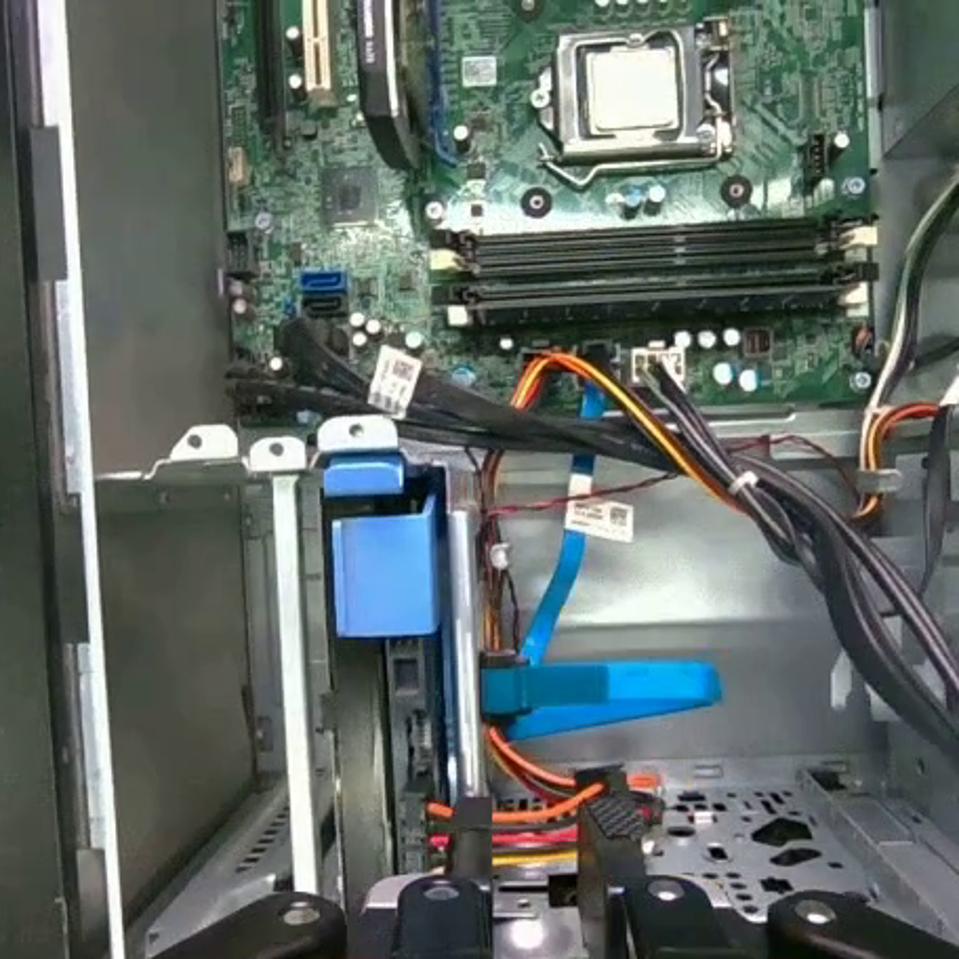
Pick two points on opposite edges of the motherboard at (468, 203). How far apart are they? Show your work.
Actual size ≈ 24.5 cm
Edges: (228, 203), (871, 203)
Size in the image = 871 - 228 = 643 px
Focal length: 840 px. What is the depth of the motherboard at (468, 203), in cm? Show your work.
Depth = focal length * actual size / size in the image = 840 * 24.5 / 643 = 32.0 cm
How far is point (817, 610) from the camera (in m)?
0.34
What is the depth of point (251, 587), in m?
0.34
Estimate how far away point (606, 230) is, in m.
0.31
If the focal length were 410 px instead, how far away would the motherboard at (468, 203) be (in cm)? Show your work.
Depth = focal length * actual size / size in the image = 410 * 24.5 / 643 = 15.6 cm
